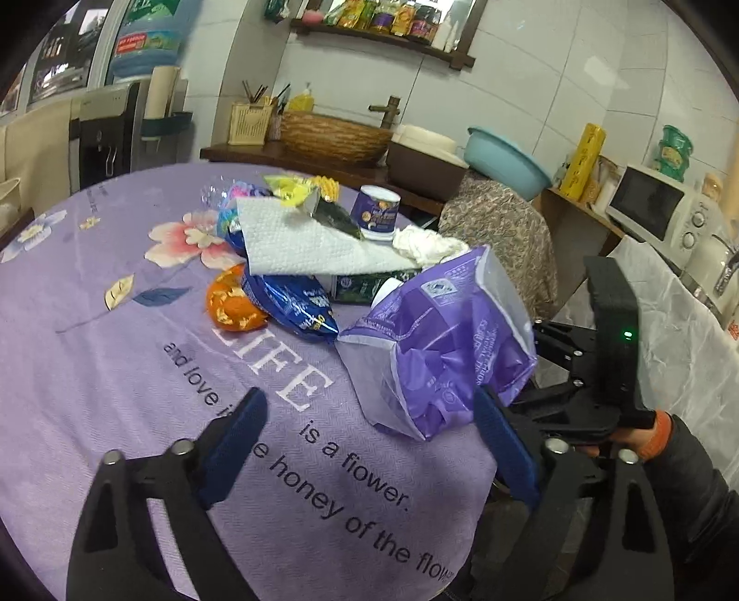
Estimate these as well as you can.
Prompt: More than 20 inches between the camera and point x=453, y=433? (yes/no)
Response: No

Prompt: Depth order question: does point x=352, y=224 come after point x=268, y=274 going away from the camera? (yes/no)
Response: Yes

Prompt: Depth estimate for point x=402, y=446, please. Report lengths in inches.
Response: Looks like 6.9 inches.

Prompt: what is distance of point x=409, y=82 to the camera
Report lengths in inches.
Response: It's about 34.1 inches away.

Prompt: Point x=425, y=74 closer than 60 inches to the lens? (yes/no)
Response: Yes

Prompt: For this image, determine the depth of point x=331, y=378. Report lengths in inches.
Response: 8.0 inches, roughly.

